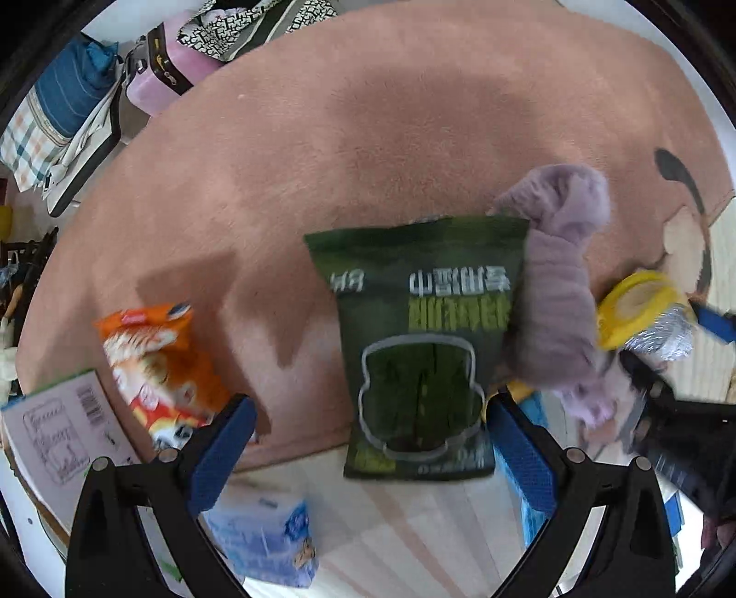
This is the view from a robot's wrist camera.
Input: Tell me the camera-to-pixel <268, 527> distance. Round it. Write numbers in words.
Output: Twelve centimetres.
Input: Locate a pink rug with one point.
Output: <368, 138>
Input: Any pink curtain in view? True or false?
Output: False.
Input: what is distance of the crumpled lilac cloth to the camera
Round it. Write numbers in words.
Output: Nine centimetres.
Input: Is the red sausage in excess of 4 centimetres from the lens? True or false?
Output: Not in frame.
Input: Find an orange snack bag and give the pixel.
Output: <157, 364>
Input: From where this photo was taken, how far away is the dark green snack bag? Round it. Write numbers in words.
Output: Nine centimetres.
